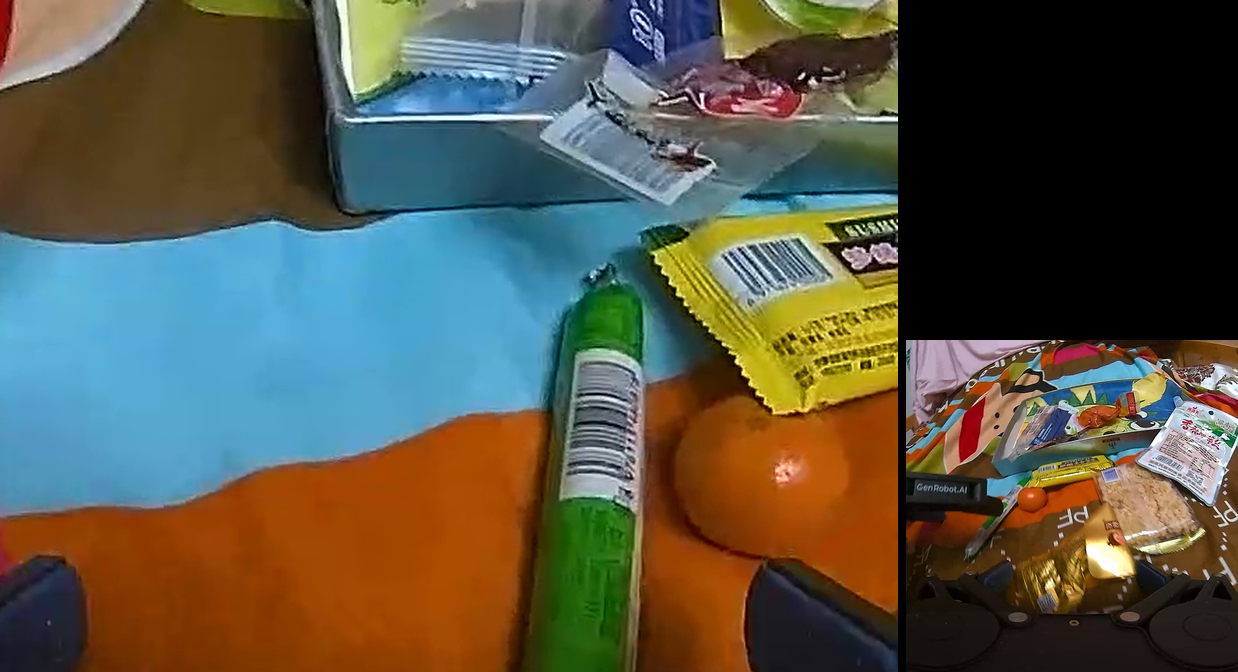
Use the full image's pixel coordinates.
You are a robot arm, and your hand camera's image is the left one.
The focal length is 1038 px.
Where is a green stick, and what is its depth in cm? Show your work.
Pixel: (585, 549)
Edge pixels: (535, 555), (640, 565)
Size in pixels = √((640 − 535)² + (565 − 555)²) = 105 px
True size ≈ 1.9 cm
Distance = focal length × true size ÷ size in pixels = 1038 × 1.9 ÷ 105 = 18.8 cm
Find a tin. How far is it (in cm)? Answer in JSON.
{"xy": [760, 165], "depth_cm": 20.8}
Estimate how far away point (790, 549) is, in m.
0.190
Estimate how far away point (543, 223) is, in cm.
24.4
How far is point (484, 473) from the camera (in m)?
0.196
